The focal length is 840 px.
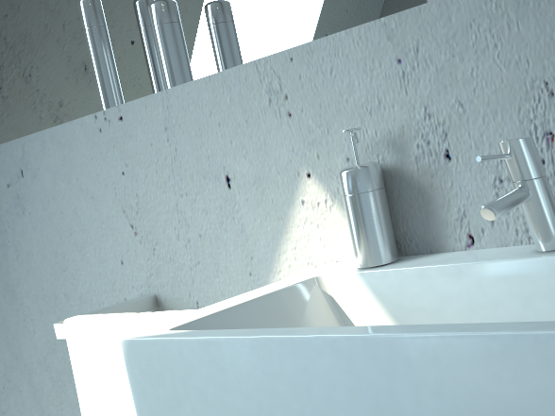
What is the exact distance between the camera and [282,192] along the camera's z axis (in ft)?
4.40

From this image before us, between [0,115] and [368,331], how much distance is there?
5.30 ft

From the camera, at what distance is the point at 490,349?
65 cm

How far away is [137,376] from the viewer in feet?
3.27

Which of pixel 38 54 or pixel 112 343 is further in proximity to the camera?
pixel 38 54

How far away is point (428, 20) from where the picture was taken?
3.61 ft

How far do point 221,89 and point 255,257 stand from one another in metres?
0.28

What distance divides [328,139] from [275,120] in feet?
0.37

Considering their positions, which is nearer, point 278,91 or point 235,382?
point 235,382

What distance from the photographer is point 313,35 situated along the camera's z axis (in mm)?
1395

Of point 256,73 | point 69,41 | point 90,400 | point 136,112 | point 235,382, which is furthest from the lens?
point 69,41

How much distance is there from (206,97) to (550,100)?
2.04 ft

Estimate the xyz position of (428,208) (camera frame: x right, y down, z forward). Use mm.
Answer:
(210, 1, 1150)

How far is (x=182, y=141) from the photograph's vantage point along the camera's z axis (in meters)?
1.49

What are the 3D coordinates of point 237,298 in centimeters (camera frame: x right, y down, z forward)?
(-5, 12, 114)

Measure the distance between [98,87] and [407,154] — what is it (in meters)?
0.76

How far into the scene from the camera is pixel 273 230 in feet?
4.50

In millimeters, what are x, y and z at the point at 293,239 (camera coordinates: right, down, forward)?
(25, 50, 1344)

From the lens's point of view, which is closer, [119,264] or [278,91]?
[278,91]

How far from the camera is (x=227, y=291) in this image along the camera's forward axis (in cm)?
148

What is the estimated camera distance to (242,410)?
2.87ft

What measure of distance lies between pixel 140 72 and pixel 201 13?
0.22m

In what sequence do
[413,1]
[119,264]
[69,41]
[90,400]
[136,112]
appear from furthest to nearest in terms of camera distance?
1. [69,41]
2. [119,264]
3. [136,112]
4. [90,400]
5. [413,1]
